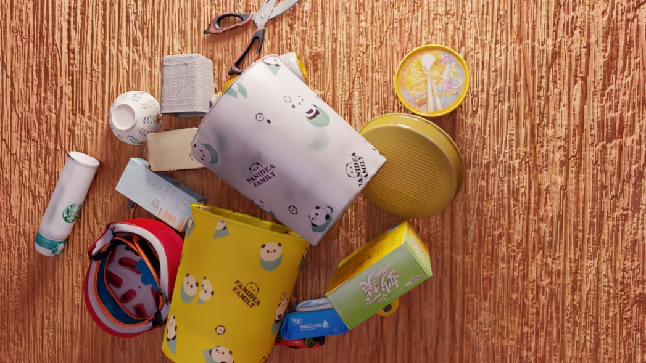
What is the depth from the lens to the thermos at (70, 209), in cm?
120.2
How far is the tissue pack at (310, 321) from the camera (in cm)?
104.1
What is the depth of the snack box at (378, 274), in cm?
95.1
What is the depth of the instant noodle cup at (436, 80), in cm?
97.2
